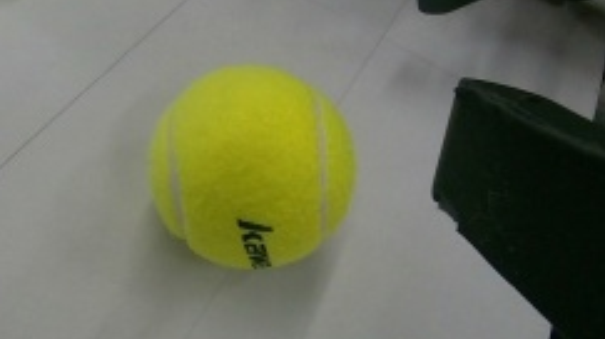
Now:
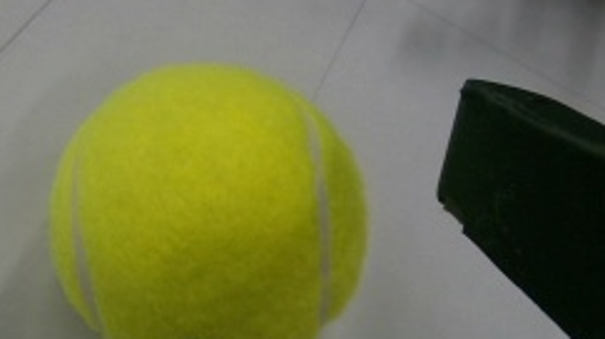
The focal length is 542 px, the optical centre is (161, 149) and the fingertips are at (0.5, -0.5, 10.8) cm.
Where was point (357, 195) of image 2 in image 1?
[347, 143]
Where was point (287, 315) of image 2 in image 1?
[299, 202]
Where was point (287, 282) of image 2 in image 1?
[299, 180]
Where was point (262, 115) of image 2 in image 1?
[286, 89]
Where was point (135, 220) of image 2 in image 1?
[209, 141]
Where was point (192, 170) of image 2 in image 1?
[242, 114]
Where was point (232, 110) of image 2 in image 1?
[267, 84]
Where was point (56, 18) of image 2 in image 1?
[142, 54]
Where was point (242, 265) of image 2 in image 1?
[272, 166]
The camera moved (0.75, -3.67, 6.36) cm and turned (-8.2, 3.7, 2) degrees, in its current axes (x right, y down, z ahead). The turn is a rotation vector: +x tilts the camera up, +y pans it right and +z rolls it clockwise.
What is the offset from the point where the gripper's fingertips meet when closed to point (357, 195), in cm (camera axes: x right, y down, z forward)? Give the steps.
Same point in image 1: (347, 143)
Lens distortion: small
With the camera's turn undone = (347, 143) rotated by (8.2, -3.7, -2) degrees = (309, 60)
Disparity in y = 60 - 195 = -135 px
Pixels from centre = 60 - 149 = -89 px
Depth = (focal length · move down - pixels from centre · move ahead) / disparity = (542 · (-3.67) - (-89) · 6.36) / (-135) = (-1989.14 - (-566.04)) / (-135) = -1423.1 / (-135) = 10.5 cm
Right of the camera = (x - centre x) · depth / focal length = (357 - 161) · 10.5 / 542 = 3.8 cm
Down from the camera = (y - centre y) · depth / focal length = (195 - 149) · 10.5 / 542 = 0.9 cm
Offset = (right, down, depth) - fingertips = (3.8, 0.9, 10.5) - (0.5, -0.5, 10.8) = (3.3, 1.4, -0.3) cm
Between the fingers? maybe
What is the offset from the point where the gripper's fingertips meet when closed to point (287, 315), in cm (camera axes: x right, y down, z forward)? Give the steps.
Same point in image 1: (299, 202)
Lens distortion: small
With the camera's turn undone = (299, 202) rotated by (8.2, -3.7, -2) degrees = (262, 120)
Disparity in y = 120 - 315 = -195 px
Pixels from centre = 120 - 149 = -29 px
Depth = (focal length · move down - pixels from centre · move ahead) / disparity = (542 · (-3.67) - (-29) · 6.36) / (-195) = (-1989.14 - (-184.44)) / (-195) = -1804.7 / (-195) = 9.3 cm
Right of the camera = (x - centre x) · depth / focal length = (287 - 161) · 9.3 / 542 = 2.2 cm
Down from the camera = (y - centre y) · depth / focal length = (315 - 149) · 9.3 / 542 = 2.8 cm
Offset = (right, down, depth) - fingertips = (2.2, 2.8, 9.3) - (0.5, -0.5, 10.8) = (1.7, 3.3, -1.5) cm
Between the fingers? no
